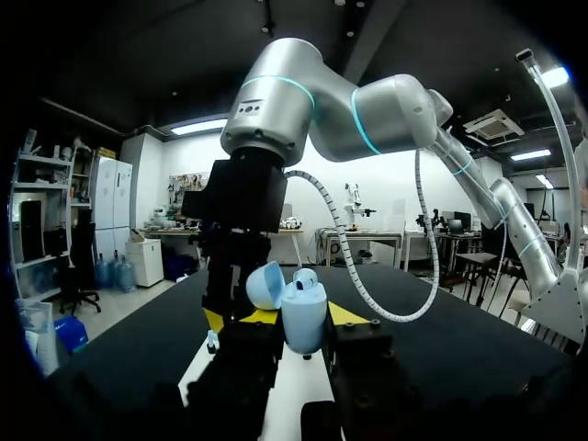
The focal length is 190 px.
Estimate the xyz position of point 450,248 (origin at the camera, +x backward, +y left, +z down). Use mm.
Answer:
(-2803, -2583, 310)

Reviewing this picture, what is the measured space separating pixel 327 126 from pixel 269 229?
0.15m

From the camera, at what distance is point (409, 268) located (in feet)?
10.65

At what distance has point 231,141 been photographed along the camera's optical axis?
167mm

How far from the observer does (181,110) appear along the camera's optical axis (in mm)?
2367

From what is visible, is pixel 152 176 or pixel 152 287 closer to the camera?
pixel 152 287

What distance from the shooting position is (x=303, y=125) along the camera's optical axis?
18.2 centimetres

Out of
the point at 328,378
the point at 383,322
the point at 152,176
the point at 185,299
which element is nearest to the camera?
the point at 328,378

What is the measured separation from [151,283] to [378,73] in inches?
178.83

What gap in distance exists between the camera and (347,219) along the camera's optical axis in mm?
3096

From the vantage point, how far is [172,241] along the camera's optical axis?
2765 millimetres

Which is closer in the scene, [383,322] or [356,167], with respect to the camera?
[383,322]

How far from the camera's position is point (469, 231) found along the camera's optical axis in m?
2.87

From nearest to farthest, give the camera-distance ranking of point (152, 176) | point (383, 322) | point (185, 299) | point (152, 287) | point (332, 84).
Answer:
1. point (332, 84)
2. point (383, 322)
3. point (185, 299)
4. point (152, 287)
5. point (152, 176)

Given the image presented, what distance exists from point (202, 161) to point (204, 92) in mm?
1284

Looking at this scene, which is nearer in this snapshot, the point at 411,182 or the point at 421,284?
the point at 421,284

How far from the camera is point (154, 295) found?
5.621ft

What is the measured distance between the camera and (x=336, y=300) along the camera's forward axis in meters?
0.39

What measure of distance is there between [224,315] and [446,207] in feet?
14.08

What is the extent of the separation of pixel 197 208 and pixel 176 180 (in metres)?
3.70

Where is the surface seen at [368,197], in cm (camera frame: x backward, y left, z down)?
(-312.9, -103.2, -58.0)

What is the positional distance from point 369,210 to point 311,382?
2.59 m

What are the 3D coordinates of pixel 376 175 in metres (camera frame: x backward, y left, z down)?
(-3.142, -1.195, -0.968)
